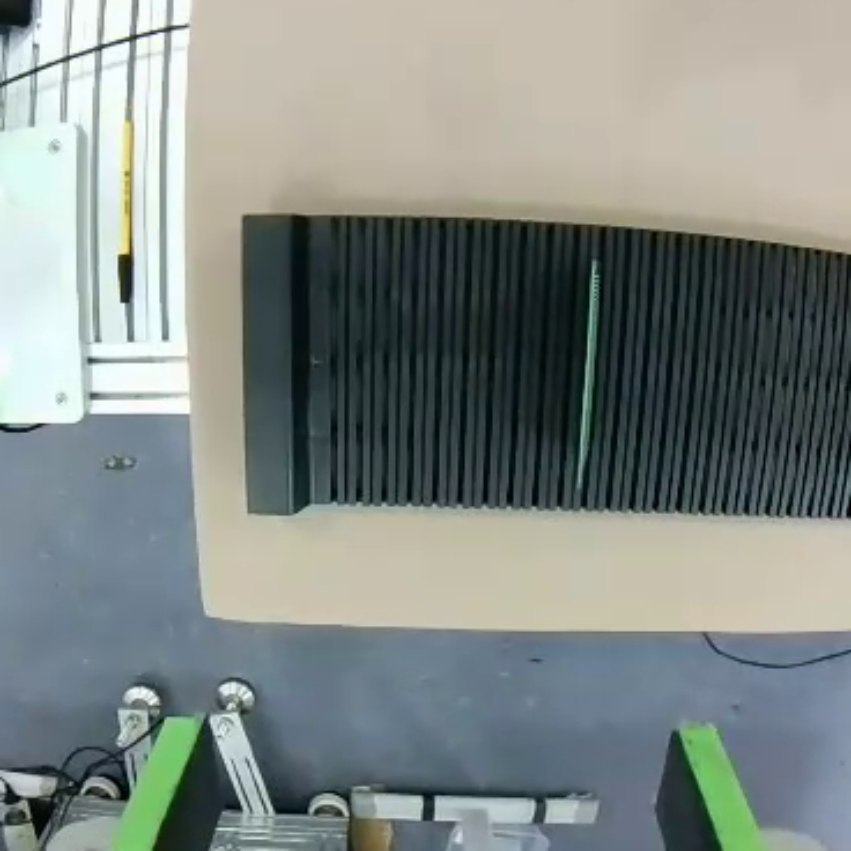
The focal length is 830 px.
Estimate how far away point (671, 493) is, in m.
0.518
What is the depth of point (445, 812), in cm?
164.3
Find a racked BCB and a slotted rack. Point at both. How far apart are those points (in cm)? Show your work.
Racked BCB: at (588, 385), depth ~ 49.7 cm
Slotted rack: at (382, 375), depth ~ 49.4 cm
Offset in the image plane ~ 12.6 cm
Depth offset = 49.7 - 49.4 = 0.3 cm
Distance = sqrt(offset in the image plane**2 + depth offset**2) = sqrt(12.6**2 + 0.3**2) = 12.6 cm
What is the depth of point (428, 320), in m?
0.484
